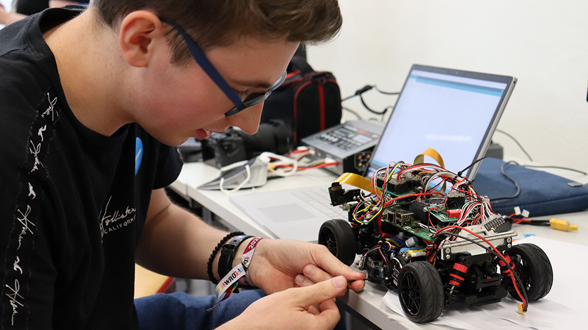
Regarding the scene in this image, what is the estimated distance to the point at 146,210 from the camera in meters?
1.03

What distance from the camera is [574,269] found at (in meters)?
0.79

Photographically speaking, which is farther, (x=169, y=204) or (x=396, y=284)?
(x=169, y=204)

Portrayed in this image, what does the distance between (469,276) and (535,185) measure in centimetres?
57

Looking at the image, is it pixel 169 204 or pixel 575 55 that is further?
pixel 575 55

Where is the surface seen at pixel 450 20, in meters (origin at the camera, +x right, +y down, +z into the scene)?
(0.63, -0.58, 1.92)

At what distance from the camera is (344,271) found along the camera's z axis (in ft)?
2.54

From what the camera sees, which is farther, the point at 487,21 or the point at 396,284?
the point at 487,21

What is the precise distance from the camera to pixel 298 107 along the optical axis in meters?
1.69

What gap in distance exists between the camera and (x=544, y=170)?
1464mm

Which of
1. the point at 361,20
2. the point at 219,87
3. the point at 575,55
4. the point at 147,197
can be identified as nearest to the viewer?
the point at 219,87

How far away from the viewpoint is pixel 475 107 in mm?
1136

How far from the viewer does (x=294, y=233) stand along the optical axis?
102cm

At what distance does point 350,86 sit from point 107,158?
2061 millimetres

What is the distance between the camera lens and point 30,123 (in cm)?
63

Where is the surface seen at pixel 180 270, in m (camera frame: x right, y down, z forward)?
(-0.26, 0.24, 1.11)

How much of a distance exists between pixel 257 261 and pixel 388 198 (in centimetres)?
31

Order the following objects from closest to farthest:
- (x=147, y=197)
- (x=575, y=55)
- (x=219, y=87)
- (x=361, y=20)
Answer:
(x=219, y=87) → (x=147, y=197) → (x=575, y=55) → (x=361, y=20)

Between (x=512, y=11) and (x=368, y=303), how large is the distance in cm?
135

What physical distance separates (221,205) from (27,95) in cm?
66

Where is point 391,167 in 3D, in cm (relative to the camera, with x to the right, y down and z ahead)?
(17, 0, 81)

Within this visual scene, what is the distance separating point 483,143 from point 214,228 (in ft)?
2.12

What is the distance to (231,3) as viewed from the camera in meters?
0.62
